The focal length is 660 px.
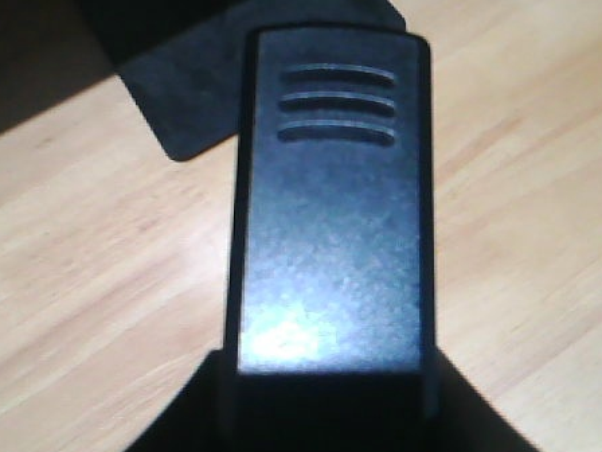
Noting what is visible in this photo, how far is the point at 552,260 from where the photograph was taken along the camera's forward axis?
344mm

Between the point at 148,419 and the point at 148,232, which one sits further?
the point at 148,232

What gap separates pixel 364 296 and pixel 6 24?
45.7cm

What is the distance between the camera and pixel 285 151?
0.102m

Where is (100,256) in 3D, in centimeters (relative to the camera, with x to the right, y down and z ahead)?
(-11.5, 1.8, 38.3)

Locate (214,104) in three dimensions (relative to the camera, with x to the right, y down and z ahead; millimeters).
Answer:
(-54, -75, 409)

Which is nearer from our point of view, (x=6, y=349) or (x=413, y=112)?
(x=413, y=112)

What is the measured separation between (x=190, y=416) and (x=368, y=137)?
0.160 feet

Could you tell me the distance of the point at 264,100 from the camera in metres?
0.105

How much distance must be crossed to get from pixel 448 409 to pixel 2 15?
1.568 ft

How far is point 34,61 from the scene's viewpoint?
45.1 cm

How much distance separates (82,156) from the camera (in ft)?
1.355

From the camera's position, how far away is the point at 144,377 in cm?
34.9

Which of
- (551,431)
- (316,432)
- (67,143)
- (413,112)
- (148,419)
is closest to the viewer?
(316,432)

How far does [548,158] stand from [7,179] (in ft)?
1.059

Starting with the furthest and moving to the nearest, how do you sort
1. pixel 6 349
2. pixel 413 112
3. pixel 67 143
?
1. pixel 67 143
2. pixel 6 349
3. pixel 413 112

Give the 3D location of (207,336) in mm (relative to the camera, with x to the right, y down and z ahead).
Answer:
(-50, 59, 351)

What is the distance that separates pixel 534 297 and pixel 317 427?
278 mm

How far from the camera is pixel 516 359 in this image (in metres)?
0.324

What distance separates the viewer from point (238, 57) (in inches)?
16.64

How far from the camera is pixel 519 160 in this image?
37.3 centimetres

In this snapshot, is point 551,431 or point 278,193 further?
point 551,431

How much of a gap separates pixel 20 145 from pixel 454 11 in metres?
0.290
